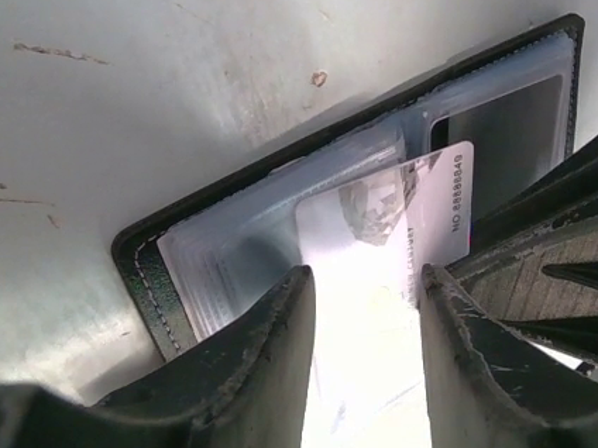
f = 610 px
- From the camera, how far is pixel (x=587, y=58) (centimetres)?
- 20.5 cm.
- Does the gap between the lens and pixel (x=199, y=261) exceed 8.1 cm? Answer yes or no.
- Yes.
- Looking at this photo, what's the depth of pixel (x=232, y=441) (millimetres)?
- 65 mm.
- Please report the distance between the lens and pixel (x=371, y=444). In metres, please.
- 0.237 m.
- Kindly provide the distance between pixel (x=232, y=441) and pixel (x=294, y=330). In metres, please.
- 0.048 m.
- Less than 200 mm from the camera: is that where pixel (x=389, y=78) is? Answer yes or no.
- Yes.
